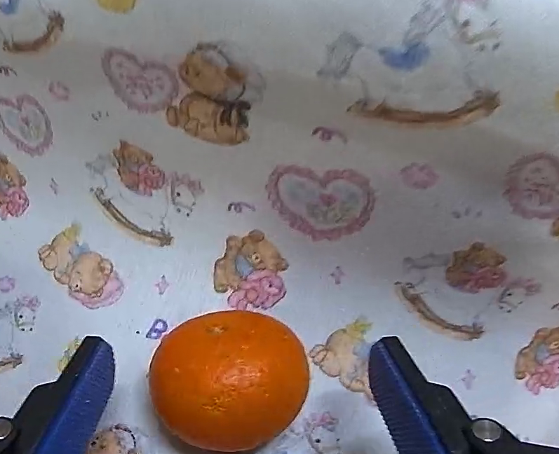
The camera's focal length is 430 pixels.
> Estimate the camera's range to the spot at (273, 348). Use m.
0.12m
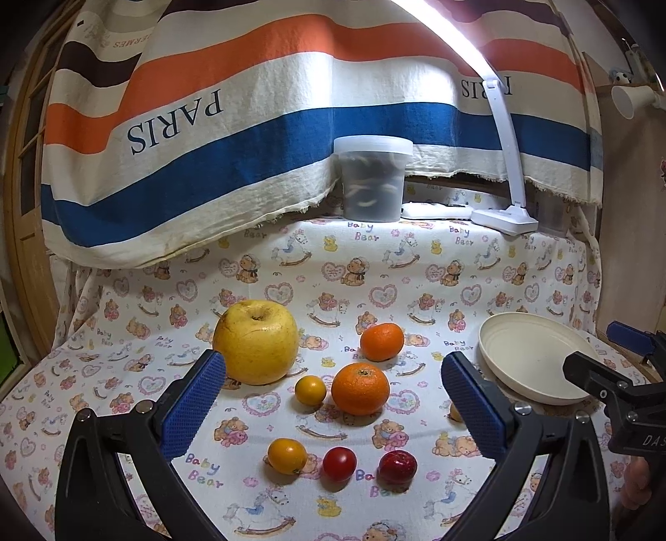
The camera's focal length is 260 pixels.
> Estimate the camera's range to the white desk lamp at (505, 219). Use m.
0.29m
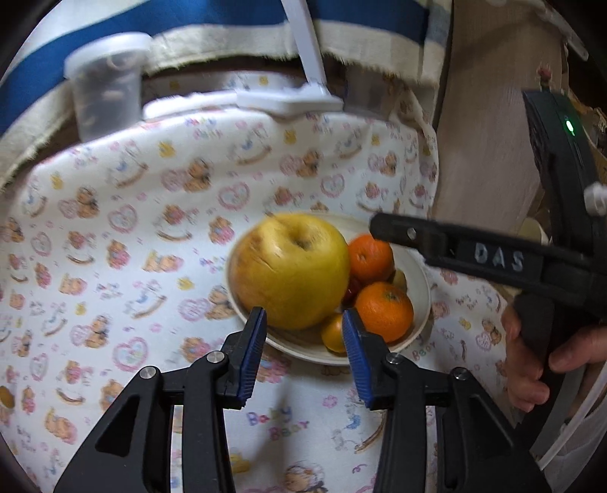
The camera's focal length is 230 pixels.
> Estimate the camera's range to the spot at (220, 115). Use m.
0.19m
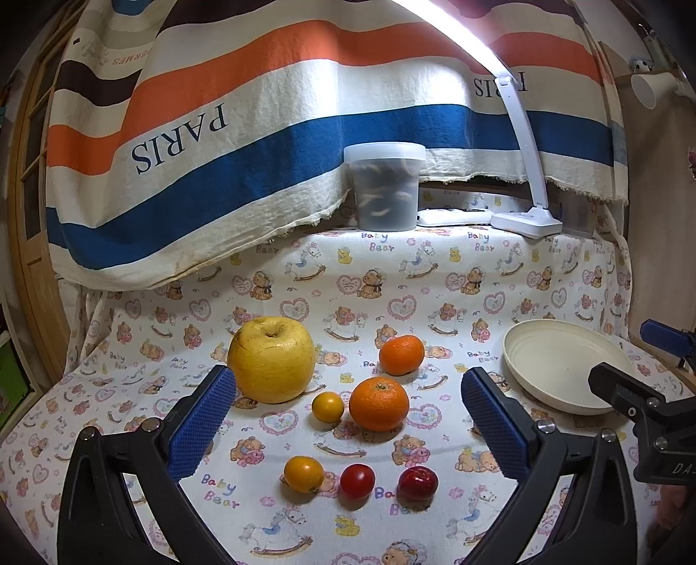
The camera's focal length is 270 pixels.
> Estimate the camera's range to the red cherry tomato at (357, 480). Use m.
0.14m
